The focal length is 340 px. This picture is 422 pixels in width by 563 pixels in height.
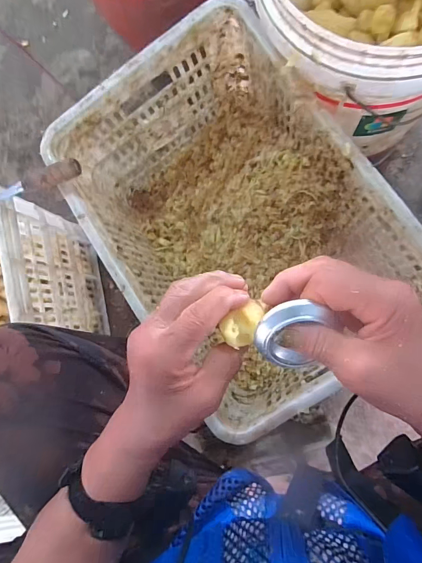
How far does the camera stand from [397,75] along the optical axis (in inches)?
14.22

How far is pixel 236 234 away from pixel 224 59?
0.934ft

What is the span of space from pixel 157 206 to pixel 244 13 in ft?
1.241

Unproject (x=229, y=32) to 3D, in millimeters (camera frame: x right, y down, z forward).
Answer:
(29, -373, 516)

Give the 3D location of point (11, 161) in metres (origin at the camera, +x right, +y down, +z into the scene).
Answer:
(-0.488, -0.294, 0.858)

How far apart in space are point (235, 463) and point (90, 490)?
1.505ft

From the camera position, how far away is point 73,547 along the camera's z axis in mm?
276

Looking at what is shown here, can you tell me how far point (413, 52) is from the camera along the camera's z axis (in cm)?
33.7

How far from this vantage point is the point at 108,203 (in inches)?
24.76

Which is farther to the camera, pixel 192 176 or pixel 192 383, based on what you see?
pixel 192 176

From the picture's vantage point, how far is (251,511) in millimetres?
356

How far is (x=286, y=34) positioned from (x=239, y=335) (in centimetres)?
35.2

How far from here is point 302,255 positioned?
0.616 m

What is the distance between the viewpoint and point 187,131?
684 millimetres

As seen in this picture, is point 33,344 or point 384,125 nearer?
point 33,344

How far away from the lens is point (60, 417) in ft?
1.096

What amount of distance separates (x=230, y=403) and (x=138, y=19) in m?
0.663

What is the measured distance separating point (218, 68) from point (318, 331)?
1.716ft

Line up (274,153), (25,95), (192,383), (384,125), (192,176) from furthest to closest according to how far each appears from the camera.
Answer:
(25,95) > (192,176) > (274,153) > (384,125) > (192,383)

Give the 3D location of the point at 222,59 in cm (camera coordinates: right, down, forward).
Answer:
(2.0, -36.0, 55.9)

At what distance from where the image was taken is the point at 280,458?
2.185 ft

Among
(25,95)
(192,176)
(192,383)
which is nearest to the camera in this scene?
(192,383)

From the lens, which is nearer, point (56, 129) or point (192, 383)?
point (192, 383)
